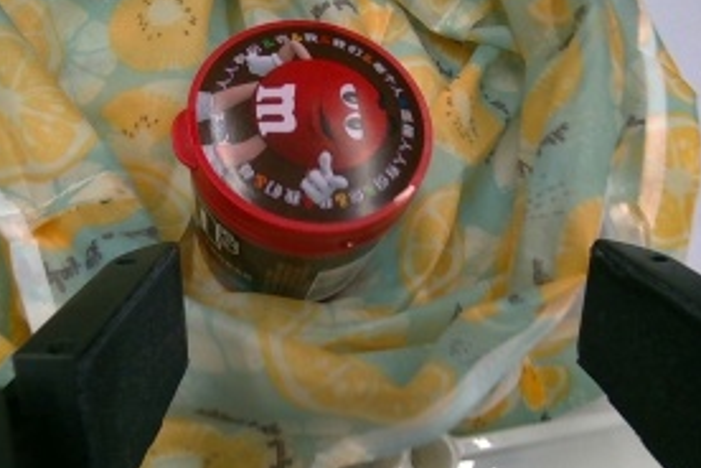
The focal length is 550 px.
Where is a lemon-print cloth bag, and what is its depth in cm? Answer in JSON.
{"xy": [64, 24], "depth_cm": 20.1}
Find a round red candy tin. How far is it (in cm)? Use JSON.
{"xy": [303, 125], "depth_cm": 13.8}
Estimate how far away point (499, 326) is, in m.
0.158
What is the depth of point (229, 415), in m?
0.139
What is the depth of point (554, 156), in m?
0.176
